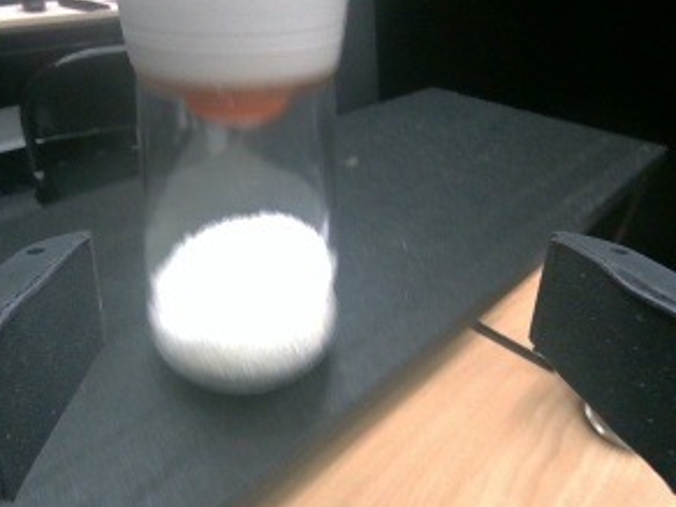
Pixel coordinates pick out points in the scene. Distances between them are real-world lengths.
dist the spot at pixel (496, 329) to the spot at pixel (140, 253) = 366 mm
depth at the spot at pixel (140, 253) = 207 mm
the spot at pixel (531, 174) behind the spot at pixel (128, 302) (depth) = 119 mm
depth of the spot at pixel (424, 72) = 1204 mm
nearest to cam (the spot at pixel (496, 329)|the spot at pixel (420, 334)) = The spot at pixel (420, 334)
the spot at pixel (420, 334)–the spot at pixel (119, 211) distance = 152 mm
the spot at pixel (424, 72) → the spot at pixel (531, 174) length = 983 mm
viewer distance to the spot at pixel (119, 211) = 233 mm
